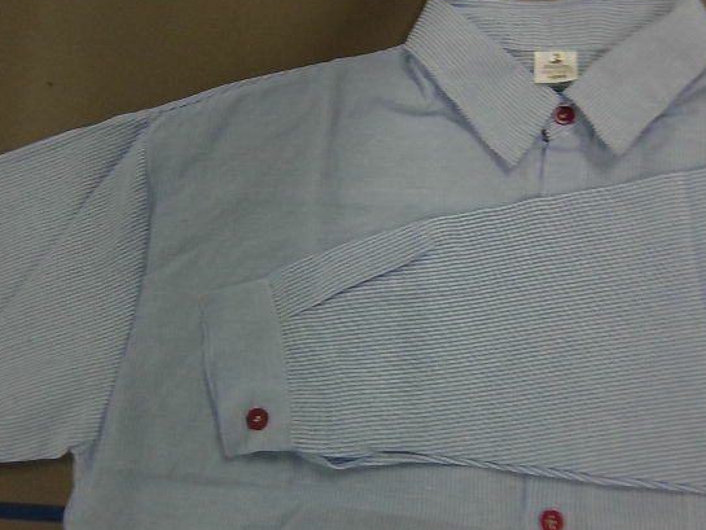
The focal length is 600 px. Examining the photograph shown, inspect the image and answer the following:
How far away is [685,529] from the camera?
319 millimetres

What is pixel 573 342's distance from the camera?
346 mm

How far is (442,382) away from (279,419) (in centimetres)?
9.8

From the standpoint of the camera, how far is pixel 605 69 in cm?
37.3

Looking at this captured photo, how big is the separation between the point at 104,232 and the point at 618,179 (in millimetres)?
326

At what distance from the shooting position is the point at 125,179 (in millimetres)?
397

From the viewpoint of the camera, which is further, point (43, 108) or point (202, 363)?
point (43, 108)

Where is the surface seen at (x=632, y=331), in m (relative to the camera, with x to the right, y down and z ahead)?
(0.160, 0.038, 0.344)

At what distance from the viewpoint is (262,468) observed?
347 millimetres

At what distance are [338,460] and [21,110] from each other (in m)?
0.323

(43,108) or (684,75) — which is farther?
(43,108)

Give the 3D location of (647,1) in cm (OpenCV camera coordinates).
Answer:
(19.0, -17.0, 39.0)

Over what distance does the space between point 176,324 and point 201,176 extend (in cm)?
9.8

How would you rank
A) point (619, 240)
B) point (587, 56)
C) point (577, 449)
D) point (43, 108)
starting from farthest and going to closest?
1. point (43, 108)
2. point (587, 56)
3. point (619, 240)
4. point (577, 449)

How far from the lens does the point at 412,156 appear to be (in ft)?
1.254

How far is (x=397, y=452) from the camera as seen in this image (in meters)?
0.342

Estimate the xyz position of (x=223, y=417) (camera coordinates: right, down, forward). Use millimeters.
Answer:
(-77, 91, 355)

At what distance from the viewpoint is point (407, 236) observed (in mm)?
369

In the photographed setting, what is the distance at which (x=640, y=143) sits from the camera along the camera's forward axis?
1.213 feet

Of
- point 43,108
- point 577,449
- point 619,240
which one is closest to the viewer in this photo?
point 577,449

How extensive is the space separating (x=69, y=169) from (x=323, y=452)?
9.98 inches

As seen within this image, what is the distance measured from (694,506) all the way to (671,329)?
0.095m

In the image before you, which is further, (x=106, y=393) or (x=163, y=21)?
(x=163, y=21)
